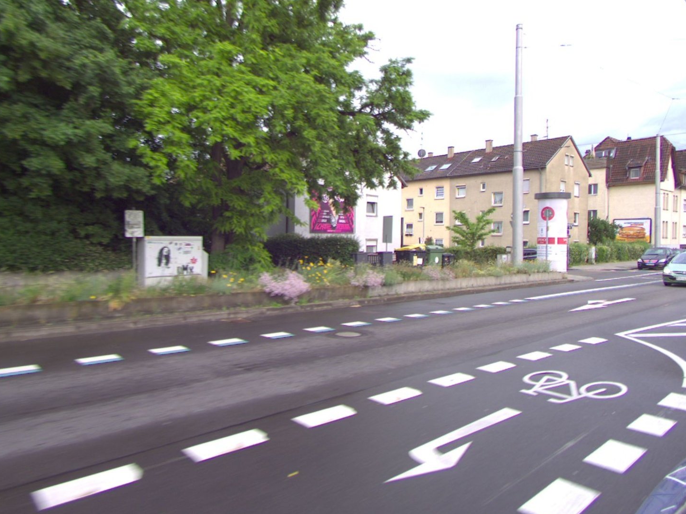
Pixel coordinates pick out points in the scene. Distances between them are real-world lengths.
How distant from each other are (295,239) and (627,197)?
51.1 metres

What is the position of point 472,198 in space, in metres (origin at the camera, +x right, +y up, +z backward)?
(12.73, 5.66, -48.32)

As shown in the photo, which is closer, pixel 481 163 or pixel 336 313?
pixel 336 313

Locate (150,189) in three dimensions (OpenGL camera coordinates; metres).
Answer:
(-5.01, 1.69, -11.91)

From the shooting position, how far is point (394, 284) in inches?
571

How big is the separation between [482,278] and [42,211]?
1462 centimetres

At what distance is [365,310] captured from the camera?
11491 millimetres

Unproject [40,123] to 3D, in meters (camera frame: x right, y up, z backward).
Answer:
(-6.64, 2.82, -9.79)

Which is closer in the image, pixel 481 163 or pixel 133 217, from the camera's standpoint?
pixel 133 217

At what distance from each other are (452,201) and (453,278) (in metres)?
34.6

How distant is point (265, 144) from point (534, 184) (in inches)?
1361

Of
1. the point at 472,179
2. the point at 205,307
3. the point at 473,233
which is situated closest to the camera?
the point at 205,307

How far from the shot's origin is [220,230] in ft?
56.4

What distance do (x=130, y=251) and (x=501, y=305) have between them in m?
10.8

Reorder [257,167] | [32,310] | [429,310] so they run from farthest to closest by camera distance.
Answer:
[257,167]
[429,310]
[32,310]

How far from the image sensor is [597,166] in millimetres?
59814

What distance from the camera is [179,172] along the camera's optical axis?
12034 mm

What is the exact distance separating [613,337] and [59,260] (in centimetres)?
1259

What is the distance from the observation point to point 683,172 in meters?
62.7

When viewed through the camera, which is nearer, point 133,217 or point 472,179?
point 133,217

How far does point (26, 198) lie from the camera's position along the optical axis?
37.4 ft

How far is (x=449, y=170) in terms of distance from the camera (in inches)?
1991

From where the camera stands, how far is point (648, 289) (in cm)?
1843
